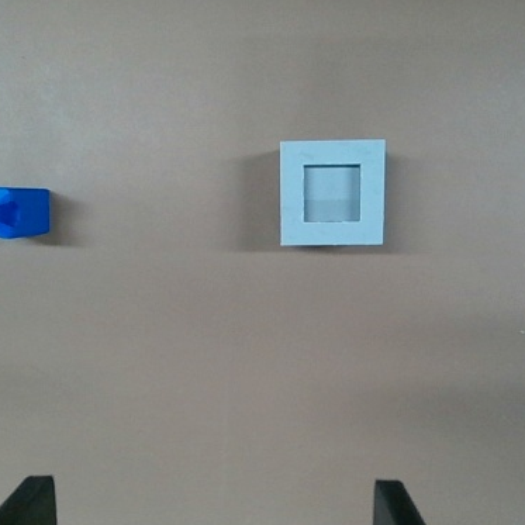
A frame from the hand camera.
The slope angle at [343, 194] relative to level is 5°.
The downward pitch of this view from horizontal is 84°.
